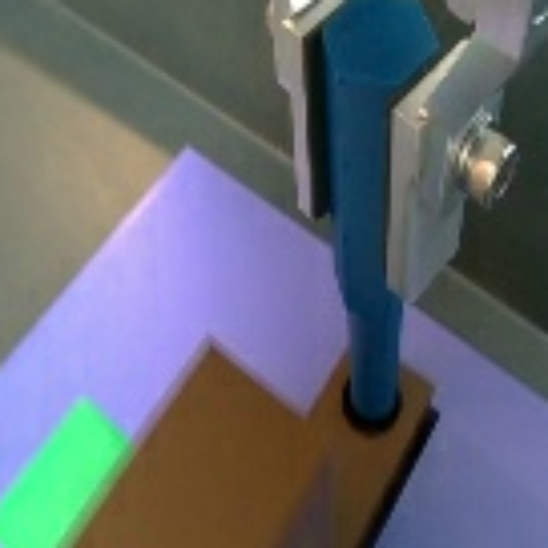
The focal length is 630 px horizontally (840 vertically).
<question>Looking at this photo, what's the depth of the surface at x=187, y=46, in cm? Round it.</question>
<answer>35 cm</answer>
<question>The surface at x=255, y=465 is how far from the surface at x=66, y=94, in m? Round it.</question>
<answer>0.29 m</answer>
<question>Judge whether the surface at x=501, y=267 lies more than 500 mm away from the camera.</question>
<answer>No</answer>
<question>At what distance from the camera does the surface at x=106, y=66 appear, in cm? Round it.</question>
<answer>38 cm</answer>
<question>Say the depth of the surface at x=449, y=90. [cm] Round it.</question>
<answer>11 cm</answer>
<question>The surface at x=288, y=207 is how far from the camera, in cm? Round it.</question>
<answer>32 cm</answer>
